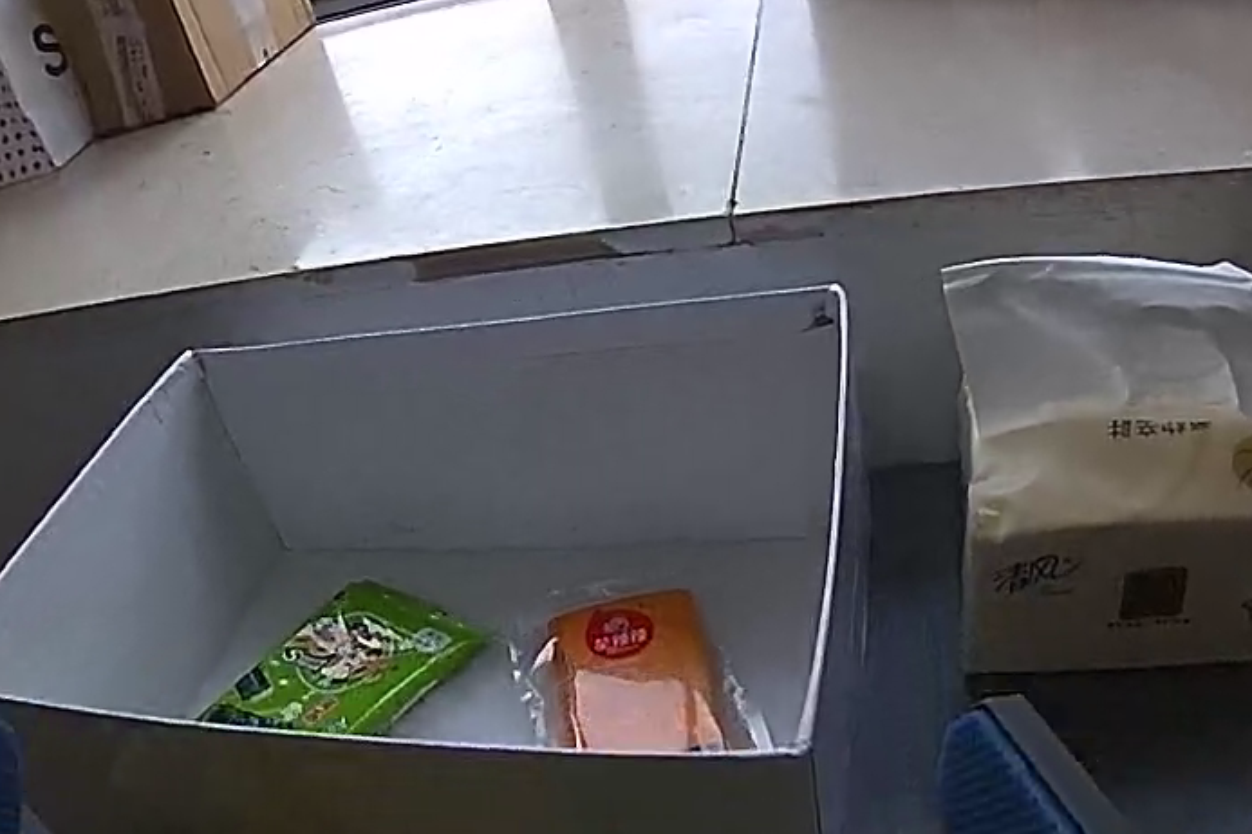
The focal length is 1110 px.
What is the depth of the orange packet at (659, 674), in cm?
40.7
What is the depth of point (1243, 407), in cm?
30.0
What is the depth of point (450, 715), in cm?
42.0
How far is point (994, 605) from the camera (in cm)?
33.9
